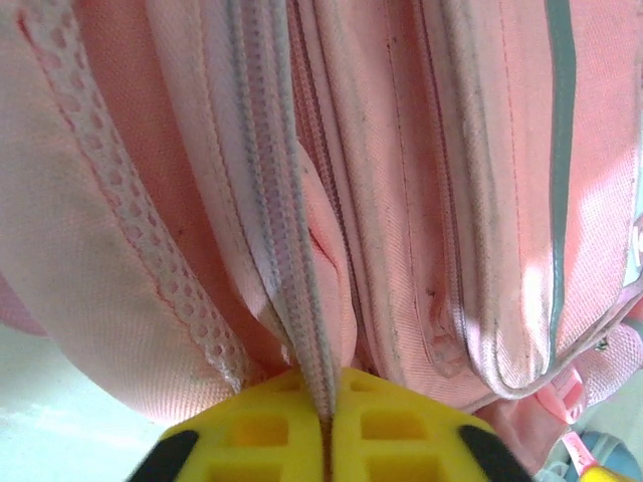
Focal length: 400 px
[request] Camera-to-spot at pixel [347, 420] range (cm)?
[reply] 6.7
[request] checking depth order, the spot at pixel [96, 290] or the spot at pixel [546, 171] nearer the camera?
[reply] spot at pixel [96, 290]
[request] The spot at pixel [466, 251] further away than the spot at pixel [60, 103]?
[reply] Yes
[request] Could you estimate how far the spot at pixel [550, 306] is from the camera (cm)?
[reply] 15.1
